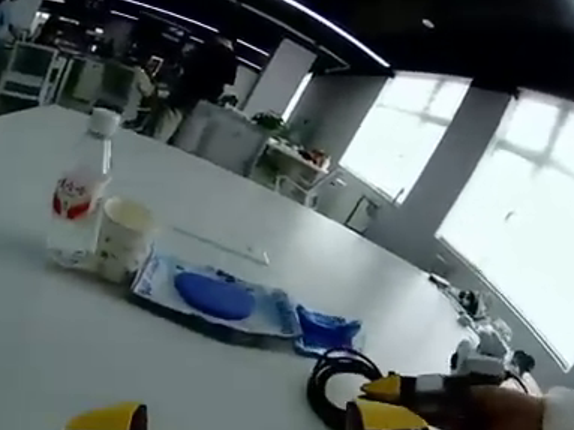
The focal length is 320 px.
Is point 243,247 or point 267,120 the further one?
point 267,120

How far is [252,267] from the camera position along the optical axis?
0.54 metres

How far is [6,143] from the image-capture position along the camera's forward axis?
1.486 ft

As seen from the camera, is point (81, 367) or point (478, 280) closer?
point (81, 367)

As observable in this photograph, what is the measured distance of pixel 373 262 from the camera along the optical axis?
1063 millimetres

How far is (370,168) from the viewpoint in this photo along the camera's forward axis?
4060 mm

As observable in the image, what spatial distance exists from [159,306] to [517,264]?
2519 millimetres

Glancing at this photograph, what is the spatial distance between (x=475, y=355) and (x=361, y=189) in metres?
3.76

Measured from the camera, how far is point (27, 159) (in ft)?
1.46

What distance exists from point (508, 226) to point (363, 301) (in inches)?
86.00

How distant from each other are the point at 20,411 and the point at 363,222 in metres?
3.34

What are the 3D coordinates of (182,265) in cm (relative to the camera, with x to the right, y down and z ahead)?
(-14.1, 6.7, 40.6)

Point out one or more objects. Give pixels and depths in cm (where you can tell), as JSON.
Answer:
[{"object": "blue packet", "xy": [215, 300], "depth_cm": 37.0}, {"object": "paper cup", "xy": [123, 235], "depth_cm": 28.8}, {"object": "cable", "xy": [334, 378]}, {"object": "clear bottle", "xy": [80, 195]}]

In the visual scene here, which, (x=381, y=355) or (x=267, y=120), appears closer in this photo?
(x=381, y=355)

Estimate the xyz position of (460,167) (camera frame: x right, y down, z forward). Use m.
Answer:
(1.677, -0.517, 2.711)

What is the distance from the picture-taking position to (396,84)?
4.25m

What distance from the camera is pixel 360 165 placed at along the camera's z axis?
4304mm

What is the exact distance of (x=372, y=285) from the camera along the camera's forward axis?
2.697 feet
